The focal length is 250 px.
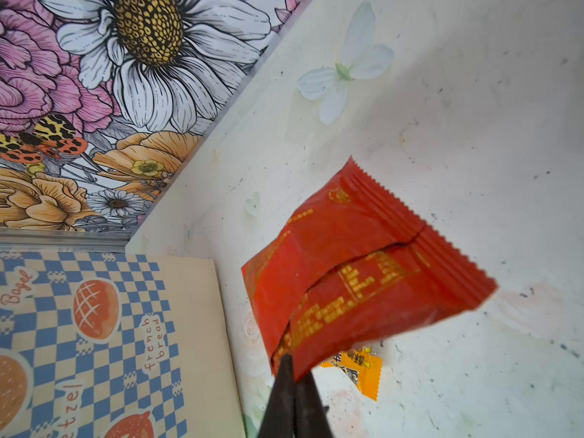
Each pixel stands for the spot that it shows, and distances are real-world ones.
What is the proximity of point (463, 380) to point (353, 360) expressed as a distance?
80 mm

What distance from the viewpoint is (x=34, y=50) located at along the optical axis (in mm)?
318

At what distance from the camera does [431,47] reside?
0.213 m

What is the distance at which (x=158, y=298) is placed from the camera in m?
0.273

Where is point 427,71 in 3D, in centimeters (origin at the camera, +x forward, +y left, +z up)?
(21.3, -11.5, 11.6)

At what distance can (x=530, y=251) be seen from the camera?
158 millimetres

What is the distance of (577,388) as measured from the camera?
5.39 inches

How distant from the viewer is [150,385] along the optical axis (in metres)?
0.228

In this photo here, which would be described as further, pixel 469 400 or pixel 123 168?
pixel 123 168

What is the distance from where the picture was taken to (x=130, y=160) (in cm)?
51.6

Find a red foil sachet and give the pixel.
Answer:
[360, 265]

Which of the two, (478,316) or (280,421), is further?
(478,316)

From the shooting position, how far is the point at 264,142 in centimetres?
34.9

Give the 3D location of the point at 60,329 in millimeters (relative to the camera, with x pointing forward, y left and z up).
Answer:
(185, 177, -79)

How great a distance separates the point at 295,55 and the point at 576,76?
0.864 feet

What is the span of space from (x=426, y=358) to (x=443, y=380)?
1.7 centimetres

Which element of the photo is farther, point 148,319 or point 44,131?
point 44,131

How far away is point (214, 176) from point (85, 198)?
379mm
